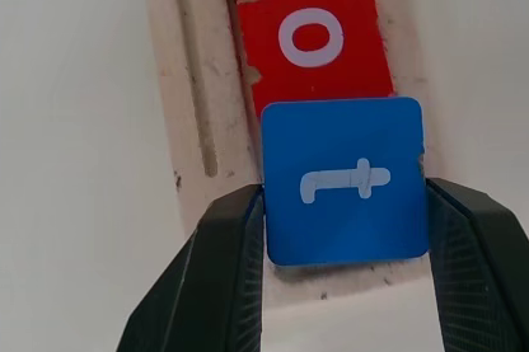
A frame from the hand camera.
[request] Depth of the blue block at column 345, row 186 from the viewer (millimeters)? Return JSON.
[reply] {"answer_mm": 95}
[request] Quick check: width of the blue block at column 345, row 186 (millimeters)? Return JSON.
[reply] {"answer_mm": 30}
